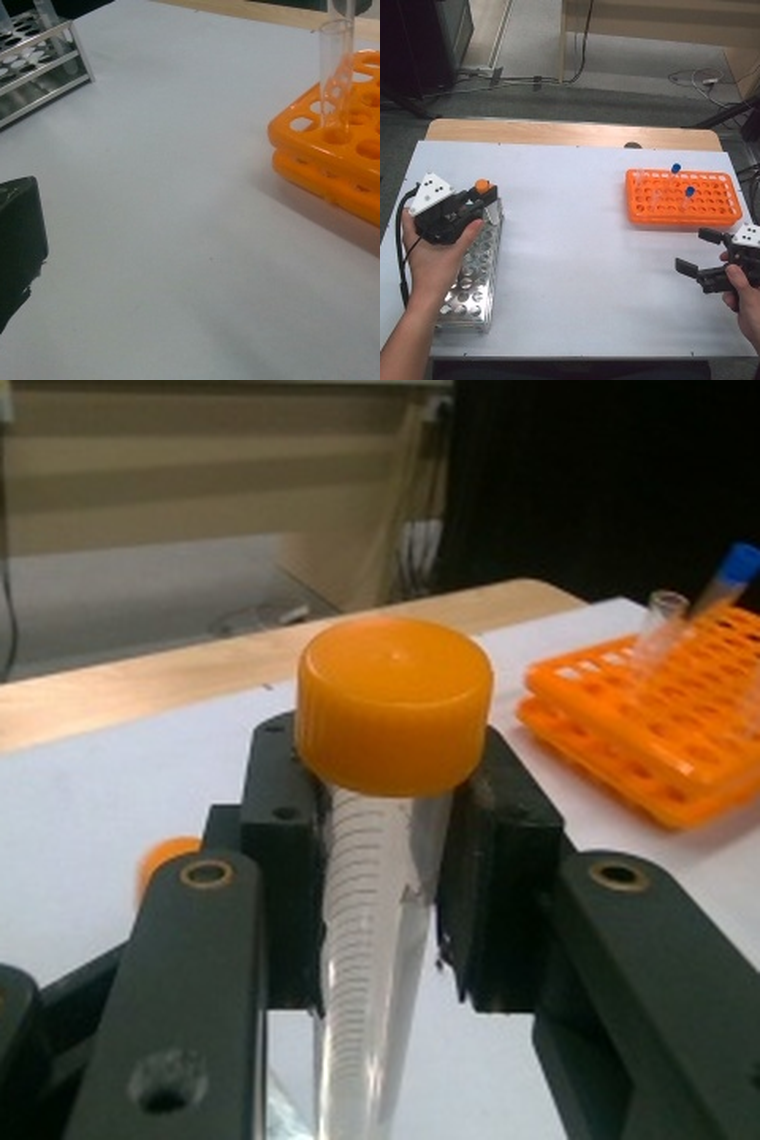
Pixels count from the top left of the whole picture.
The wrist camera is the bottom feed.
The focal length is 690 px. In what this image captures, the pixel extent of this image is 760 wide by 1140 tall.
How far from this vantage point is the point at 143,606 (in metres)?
1.939

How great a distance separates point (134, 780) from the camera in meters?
0.349

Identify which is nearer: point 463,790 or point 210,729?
point 463,790

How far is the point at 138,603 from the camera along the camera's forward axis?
1.957m

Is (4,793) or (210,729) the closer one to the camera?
(4,793)

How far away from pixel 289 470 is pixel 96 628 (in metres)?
0.665

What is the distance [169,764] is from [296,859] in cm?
30.5

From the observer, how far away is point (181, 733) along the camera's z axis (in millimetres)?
390

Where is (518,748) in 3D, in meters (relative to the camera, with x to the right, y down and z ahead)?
(0.082, -0.007, 0.431)

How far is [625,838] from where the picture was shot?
0.383 meters

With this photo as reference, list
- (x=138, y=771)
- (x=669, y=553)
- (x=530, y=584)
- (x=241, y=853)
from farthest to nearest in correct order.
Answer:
(x=669, y=553) → (x=530, y=584) → (x=138, y=771) → (x=241, y=853)

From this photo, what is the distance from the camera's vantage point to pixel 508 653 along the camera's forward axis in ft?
1.780

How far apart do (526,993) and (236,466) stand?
1.666 meters

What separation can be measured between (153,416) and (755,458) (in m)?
1.097

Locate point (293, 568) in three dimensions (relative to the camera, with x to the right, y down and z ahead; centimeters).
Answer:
(-29.5, -64.1, 228.5)

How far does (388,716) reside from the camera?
7.9 cm

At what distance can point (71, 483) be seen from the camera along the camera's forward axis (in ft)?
4.429
